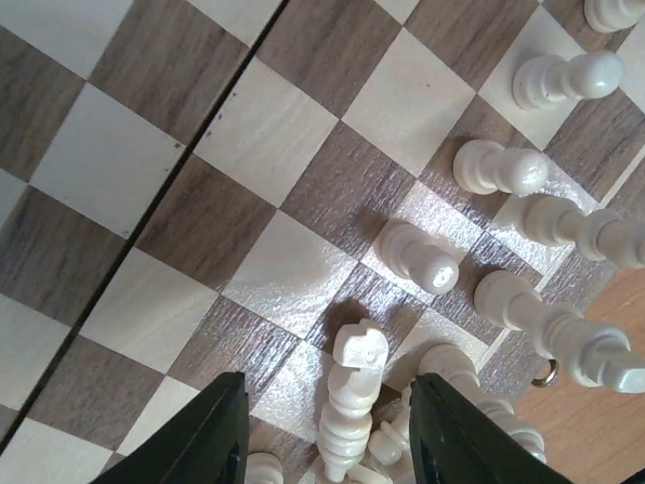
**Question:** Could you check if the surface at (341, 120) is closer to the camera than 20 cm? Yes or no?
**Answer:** yes

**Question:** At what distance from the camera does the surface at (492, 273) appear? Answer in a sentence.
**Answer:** Along the camera's viewing axis, the surface at (492, 273) is 14.0 cm out.

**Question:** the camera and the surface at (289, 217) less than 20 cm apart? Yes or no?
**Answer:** yes

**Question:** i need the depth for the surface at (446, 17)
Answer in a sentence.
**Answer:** Looking through the camera, the surface at (446, 17) is about 11.8 cm away.

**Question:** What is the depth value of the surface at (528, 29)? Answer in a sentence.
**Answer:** In camera coordinates, the surface at (528, 29) has a depth of 12.3 cm.

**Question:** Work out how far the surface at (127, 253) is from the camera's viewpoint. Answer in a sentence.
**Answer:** The depth of the surface at (127, 253) is 11.7 cm.

